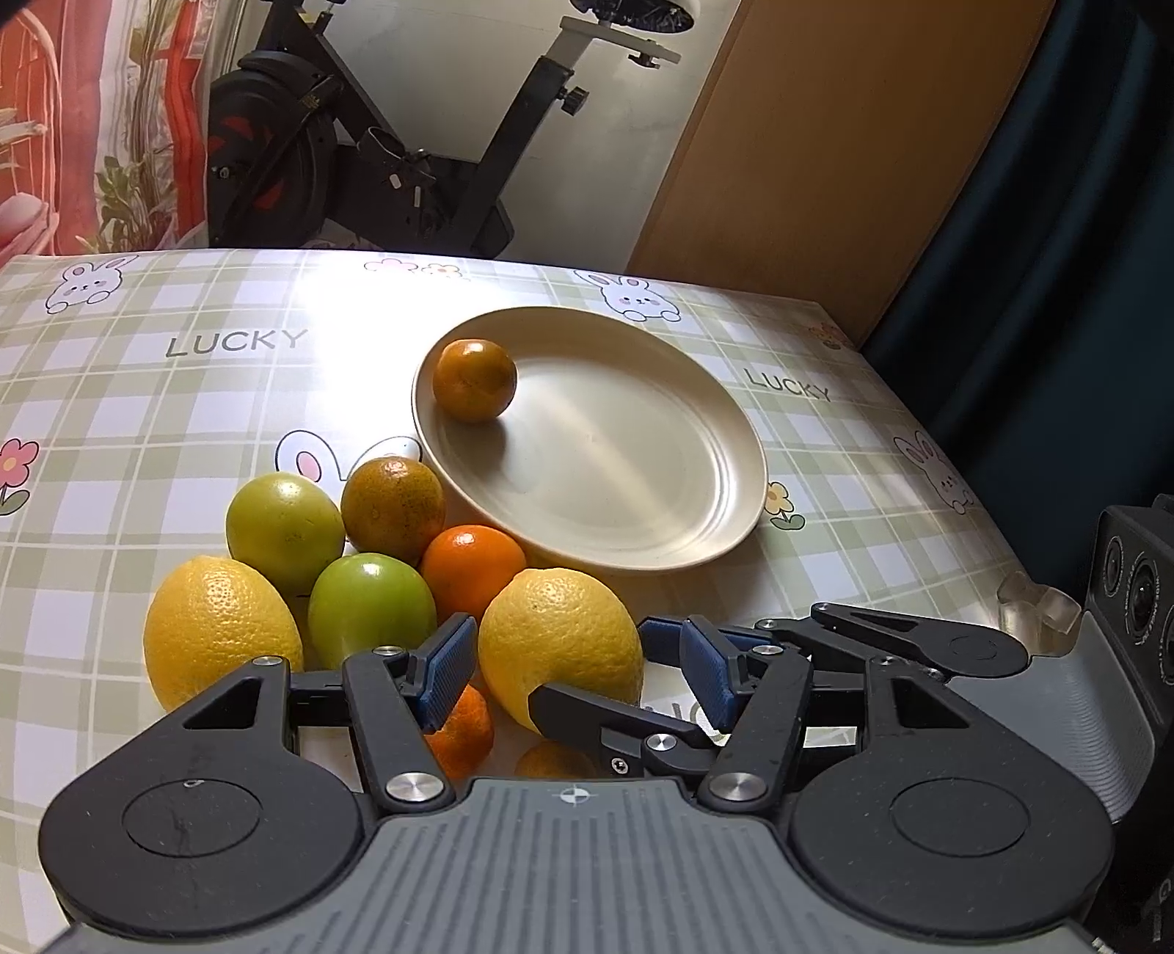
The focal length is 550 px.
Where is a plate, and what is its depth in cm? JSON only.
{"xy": [621, 459], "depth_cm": 29.0}
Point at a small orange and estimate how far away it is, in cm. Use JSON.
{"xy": [470, 561], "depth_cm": 19.2}
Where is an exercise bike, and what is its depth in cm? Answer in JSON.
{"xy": [283, 173], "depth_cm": 83.5}
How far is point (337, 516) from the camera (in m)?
0.185
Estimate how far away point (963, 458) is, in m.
0.476
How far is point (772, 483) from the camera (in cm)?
32.3
